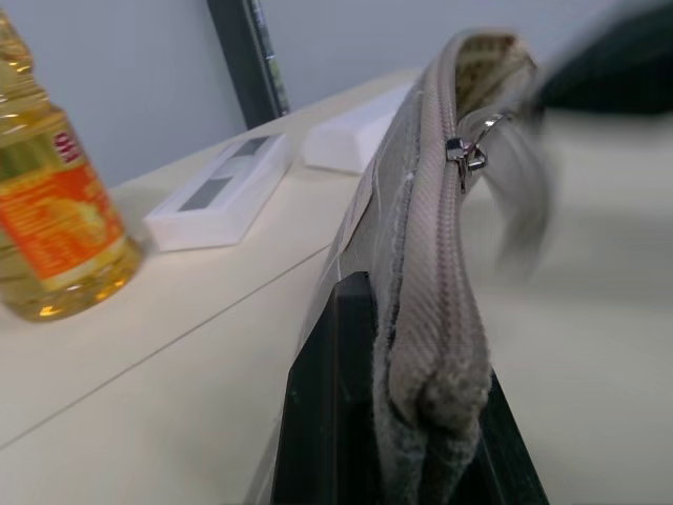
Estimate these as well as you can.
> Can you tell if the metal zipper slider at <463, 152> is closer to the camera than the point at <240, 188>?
yep
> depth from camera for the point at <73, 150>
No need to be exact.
Somewhere near 28 centimetres.
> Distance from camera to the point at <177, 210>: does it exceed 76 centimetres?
nope
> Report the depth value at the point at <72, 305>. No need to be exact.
I'd say 29 centimetres.
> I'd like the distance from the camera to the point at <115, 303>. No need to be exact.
29 centimetres from the camera.
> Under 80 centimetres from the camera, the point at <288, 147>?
yep
